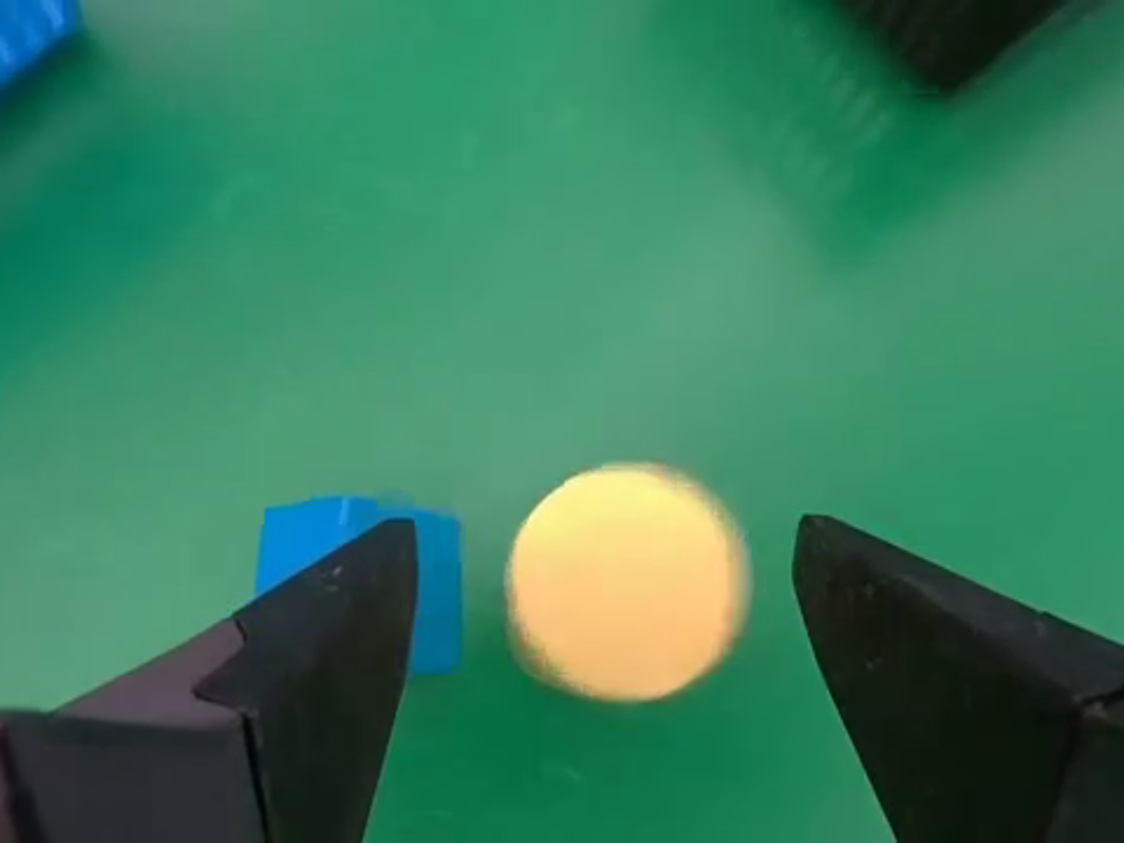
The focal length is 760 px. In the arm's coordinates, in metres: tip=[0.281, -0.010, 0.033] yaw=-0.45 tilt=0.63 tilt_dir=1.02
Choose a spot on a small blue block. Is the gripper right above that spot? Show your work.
Small blue block: pixel (436, 595)
Spot straight below the gripper: (571, 581)
Error right in the image ≈ -0.025 m
Error up in the image ≈ -0.003 m
Image right, in the arm's axes = (cos(yaw), sin(yaw)) = (cos(-0.45), sin(-0.45)) = (0.900, -0.435)
Image up, in the arm's axes = (-sin(yaw), cos(yaw)) = (0.435, 0.900)
Move = error right · image right + error up · image up = -0.025 · (0.900, -0.435) + (-0.003) · (0.435, 0.900) = (-0.024, 0.008) m
New position = tip + move = (0.281, -0.010) + (-0.024, 0.008) = (0.257, -0.002) m
Distance to move = √((-0.024)² + 0.008²) = 0.025 m
Lined up (within 0.02 m)? 0.025 ≥ 0.02, so no
